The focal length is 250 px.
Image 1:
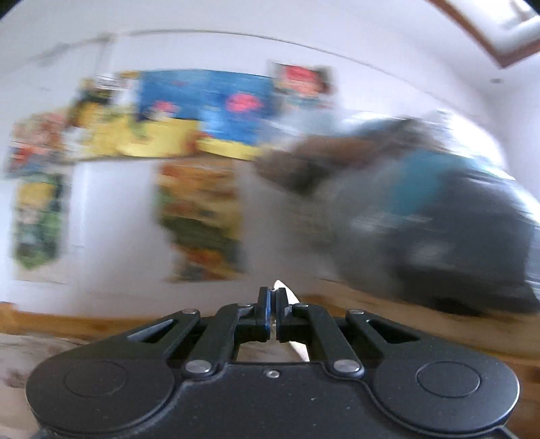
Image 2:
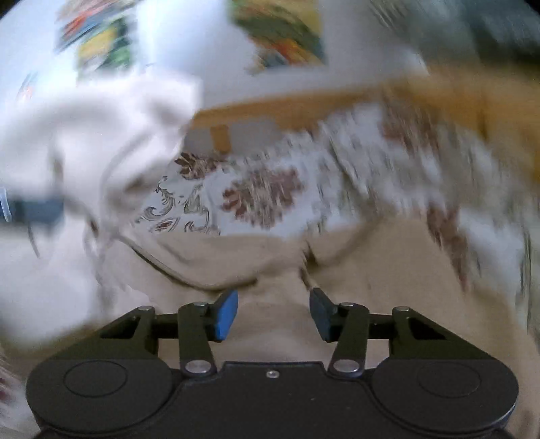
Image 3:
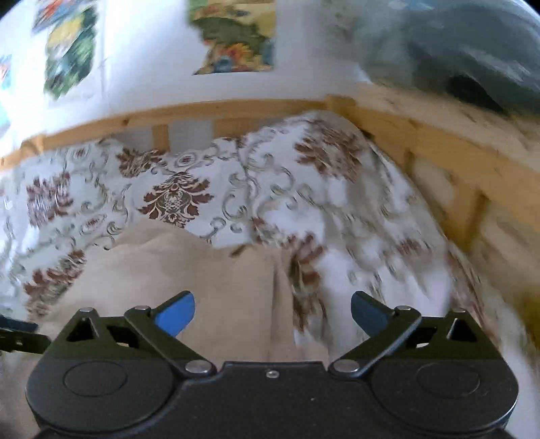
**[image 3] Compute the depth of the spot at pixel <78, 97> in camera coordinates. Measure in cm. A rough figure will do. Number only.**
55

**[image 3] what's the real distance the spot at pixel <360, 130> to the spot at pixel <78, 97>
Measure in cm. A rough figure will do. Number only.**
89

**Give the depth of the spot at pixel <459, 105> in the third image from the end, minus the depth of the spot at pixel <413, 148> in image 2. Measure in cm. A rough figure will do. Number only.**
88

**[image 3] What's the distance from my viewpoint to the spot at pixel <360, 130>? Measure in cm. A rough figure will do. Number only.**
55

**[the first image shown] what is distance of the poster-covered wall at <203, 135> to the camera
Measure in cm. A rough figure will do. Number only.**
74

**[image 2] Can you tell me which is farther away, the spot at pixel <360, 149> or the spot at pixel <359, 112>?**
spot at pixel <359, 112>

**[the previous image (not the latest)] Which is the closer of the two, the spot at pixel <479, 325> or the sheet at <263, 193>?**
spot at pixel <479, 325>

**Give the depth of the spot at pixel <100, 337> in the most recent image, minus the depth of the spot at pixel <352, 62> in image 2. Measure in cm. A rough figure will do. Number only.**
-54

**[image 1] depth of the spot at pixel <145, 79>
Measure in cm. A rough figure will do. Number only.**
69

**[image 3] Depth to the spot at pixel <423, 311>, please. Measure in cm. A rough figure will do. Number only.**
16

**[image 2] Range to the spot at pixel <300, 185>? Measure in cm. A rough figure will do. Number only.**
45

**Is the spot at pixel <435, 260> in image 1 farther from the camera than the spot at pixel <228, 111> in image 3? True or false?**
False.

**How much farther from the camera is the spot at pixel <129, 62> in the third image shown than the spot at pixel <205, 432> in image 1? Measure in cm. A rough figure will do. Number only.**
51

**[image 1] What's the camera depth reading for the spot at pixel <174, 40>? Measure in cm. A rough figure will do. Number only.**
73

